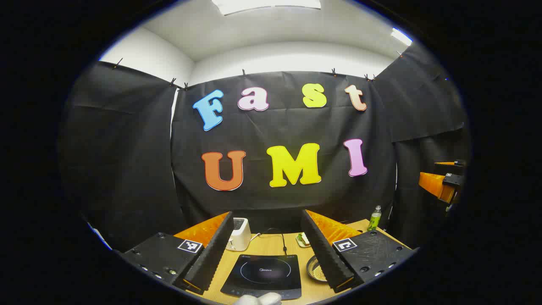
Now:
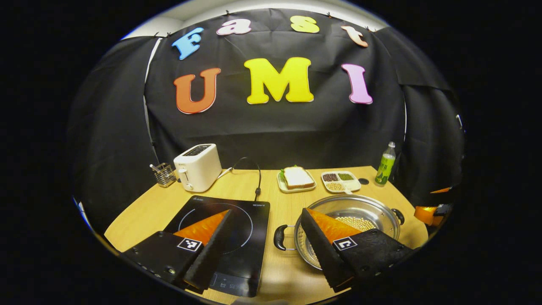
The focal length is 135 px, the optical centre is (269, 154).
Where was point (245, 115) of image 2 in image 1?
[268, 195]
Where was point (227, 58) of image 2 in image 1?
[250, 139]
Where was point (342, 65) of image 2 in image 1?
[344, 142]
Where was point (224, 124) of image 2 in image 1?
[251, 201]
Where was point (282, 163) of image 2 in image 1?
[297, 228]
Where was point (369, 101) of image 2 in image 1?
[364, 171]
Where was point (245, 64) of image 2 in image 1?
[267, 151]
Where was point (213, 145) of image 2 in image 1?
[246, 220]
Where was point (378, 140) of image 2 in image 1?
[372, 198]
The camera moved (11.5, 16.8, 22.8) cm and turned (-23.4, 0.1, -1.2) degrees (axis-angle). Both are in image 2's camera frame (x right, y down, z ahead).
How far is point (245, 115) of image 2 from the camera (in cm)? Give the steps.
In image 1: (268, 195)
Lens distortion: too large to triangulate
Depth by eye ≈ 66.5 cm
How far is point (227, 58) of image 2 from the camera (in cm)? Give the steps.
In image 1: (250, 139)
Lens distortion: too large to triangulate
Depth by eye ≈ 54.2 cm
